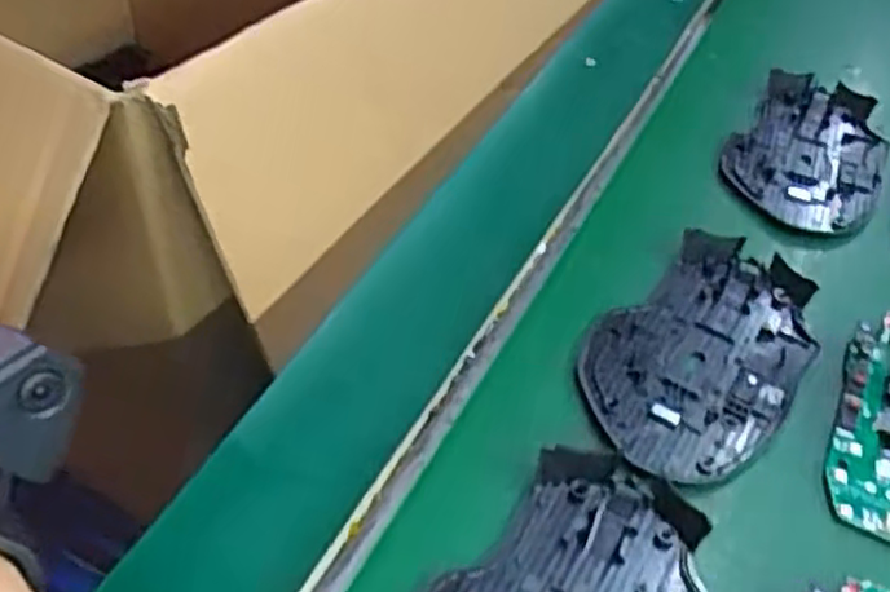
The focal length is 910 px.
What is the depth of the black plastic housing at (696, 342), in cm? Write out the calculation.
Edges: (616, 452), (798, 272)
Real span ≈ 9.7 cm
Span in the image = √((798 - 616)² + (452 - 272)²) = 256 px
Distance = focal length × real span / span in the image = 910 × 9.7 / 256 = 34.5 cm
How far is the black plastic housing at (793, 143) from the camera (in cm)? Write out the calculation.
Edges: (723, 143), (877, 199)
Real span ≈ 8.3 cm
Span in the image = √((877 - 723)² + (199 - 143)²) = 164 px
Distance = focal length × real span / span in the image = 910 × 8.3 / 164 = 46.1 cm
